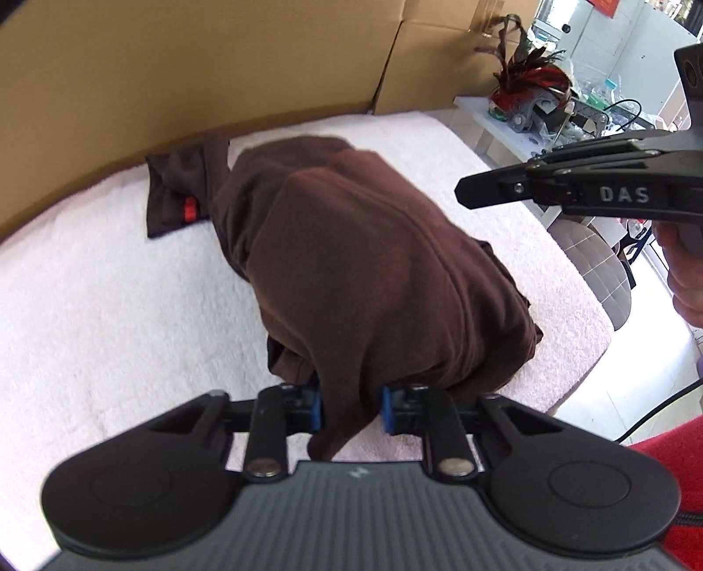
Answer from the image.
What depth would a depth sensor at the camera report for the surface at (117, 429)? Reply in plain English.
It's 18.3 centimeters away.
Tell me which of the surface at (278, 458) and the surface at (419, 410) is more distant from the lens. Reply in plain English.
The surface at (419, 410) is the more distant one.
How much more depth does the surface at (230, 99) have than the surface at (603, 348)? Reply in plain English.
Close to 5.0 centimeters.
